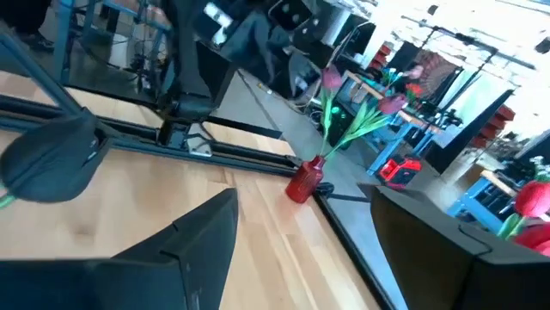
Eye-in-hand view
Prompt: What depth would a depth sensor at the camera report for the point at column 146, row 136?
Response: Depth: 59.1 cm.

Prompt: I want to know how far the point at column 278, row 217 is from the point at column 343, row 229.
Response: 17.3 cm

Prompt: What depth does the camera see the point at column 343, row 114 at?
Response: I'd say 368.9 cm.

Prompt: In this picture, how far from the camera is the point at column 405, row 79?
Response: It's roughly 354.3 cm from the lens.

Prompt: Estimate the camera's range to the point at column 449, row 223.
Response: I'd estimate 7.1 cm.

